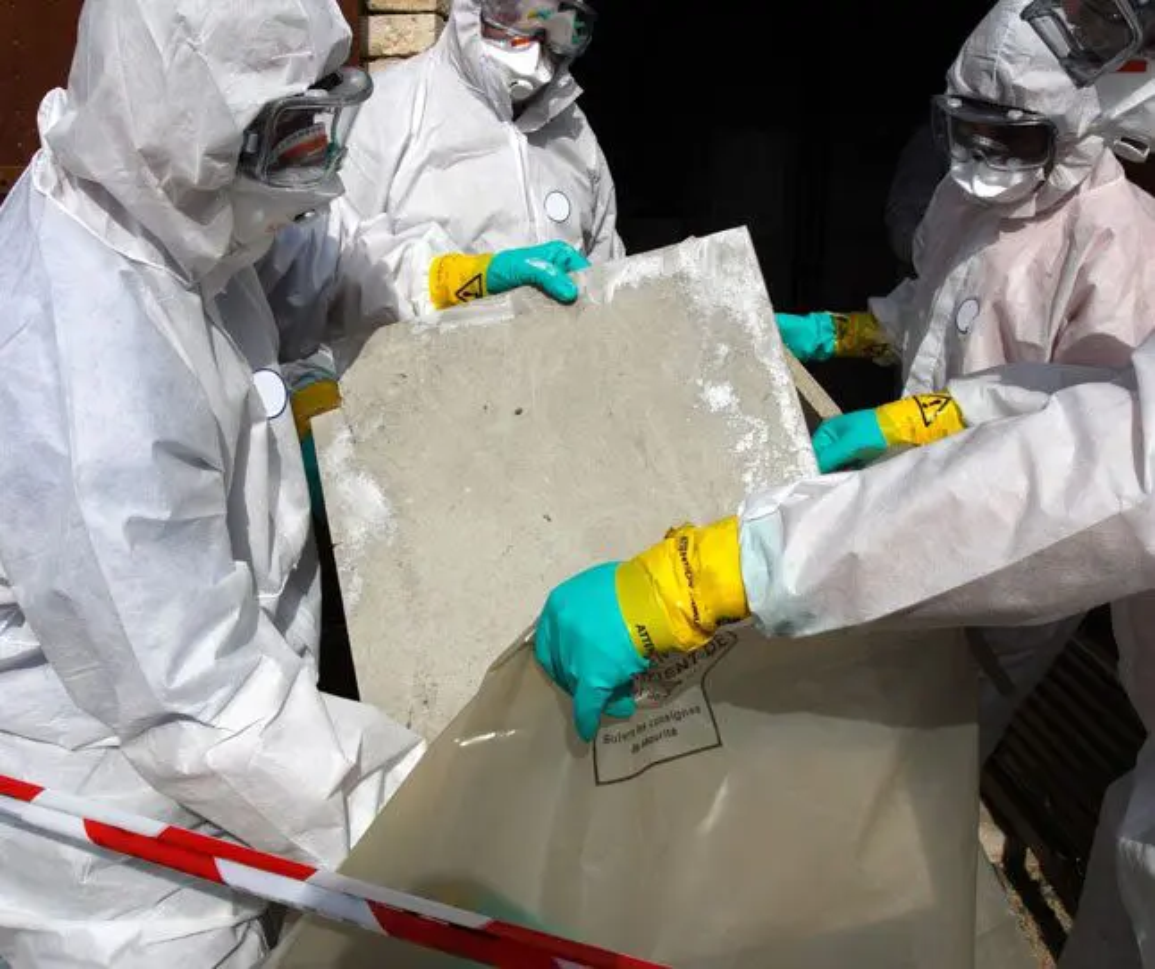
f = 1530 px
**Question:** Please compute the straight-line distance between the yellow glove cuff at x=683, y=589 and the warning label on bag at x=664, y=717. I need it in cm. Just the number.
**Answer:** 12.5

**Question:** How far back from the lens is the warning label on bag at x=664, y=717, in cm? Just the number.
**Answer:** 125.0

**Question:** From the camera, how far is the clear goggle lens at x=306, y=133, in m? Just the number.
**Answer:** 1.307

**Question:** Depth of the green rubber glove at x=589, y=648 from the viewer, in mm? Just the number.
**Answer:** 1193

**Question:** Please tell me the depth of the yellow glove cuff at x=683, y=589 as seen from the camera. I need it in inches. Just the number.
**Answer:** 46.9

